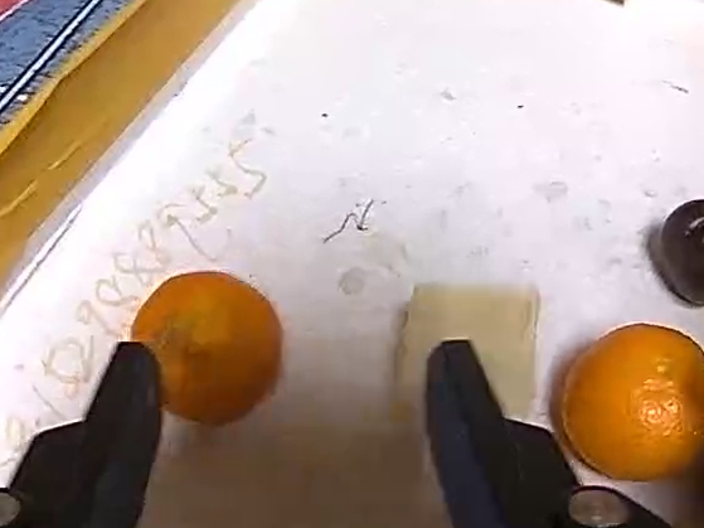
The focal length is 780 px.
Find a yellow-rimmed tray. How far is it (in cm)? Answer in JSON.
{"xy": [362, 98], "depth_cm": 24.4}
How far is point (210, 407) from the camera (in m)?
0.16
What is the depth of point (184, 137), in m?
0.23
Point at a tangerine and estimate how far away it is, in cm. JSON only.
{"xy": [207, 325], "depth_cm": 15.6}
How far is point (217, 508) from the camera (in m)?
0.16
